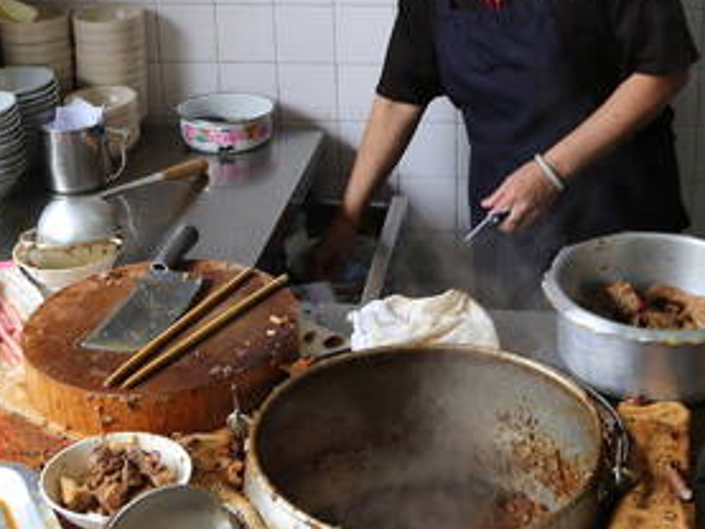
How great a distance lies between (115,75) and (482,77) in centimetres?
115

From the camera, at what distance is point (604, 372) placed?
1.92 metres

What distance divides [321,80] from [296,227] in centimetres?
50

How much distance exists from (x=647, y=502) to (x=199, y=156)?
6.81 ft

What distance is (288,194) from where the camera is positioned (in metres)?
3.23

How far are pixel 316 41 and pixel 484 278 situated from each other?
0.88 meters

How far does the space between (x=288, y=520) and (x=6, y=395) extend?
0.68 metres

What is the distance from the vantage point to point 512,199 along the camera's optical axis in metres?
2.73

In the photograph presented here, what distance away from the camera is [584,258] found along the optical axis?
81.8 inches

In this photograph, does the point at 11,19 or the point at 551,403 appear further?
the point at 11,19

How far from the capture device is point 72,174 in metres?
3.16

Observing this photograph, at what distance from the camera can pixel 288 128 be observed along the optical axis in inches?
147

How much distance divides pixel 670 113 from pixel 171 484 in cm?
182

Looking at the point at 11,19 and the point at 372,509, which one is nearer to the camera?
the point at 372,509

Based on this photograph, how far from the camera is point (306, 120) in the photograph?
372 centimetres

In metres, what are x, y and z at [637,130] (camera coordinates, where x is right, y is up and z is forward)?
(0.66, 0.31, 2.81)

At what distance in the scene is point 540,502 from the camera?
1.88 m

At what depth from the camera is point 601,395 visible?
1931 millimetres

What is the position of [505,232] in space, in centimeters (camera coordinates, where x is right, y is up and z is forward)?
(39, 8, 309)

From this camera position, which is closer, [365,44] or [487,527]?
[487,527]

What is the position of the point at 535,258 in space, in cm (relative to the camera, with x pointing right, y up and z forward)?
(47, 2, 312)
